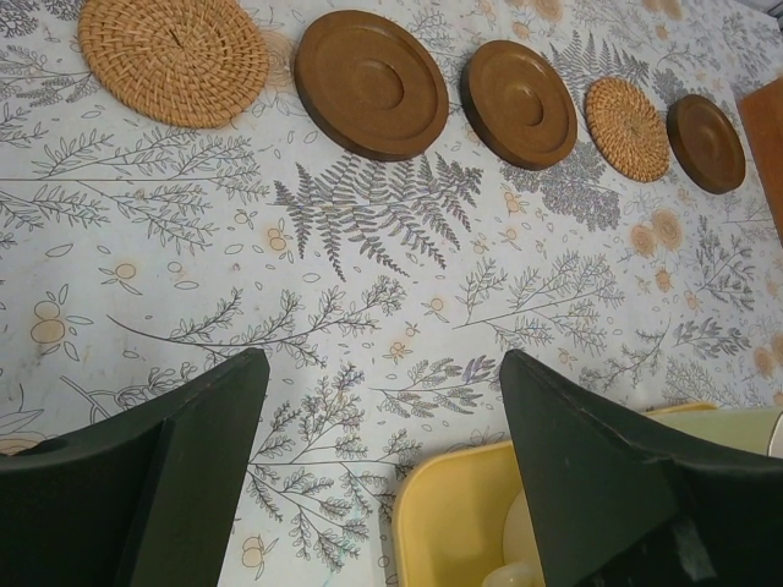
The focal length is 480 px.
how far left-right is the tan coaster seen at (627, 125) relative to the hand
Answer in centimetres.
I need to move sideways to line up with the tan coaster seen at (627, 125), and the move is 21.9 centimetres to the right.
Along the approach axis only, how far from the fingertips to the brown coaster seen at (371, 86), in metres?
Moving straight along its axis, the tool tip reaches the level of the brown coaster seen at (371, 86) after 0.235 metres.
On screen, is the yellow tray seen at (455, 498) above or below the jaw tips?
The yellow tray seen at (455, 498) appears below the jaw tips in the photo.
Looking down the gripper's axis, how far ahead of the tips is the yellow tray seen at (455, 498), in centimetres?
In the pointing direction, the distance still to close between the jaws and the yellow tray seen at (455, 498) is 0.6 centimetres.
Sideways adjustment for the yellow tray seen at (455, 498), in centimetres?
Relative to the jaws, the side-to-side position of the yellow tray seen at (455, 498) is 3.9 centimetres to the right.
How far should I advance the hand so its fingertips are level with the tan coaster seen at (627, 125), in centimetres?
The gripper's remaining advance to be level with the tan coaster seen at (627, 125) is 32.2 centimetres.
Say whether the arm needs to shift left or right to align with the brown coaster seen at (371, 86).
The lateral correction needed for the brown coaster seen at (371, 86) is to the left.
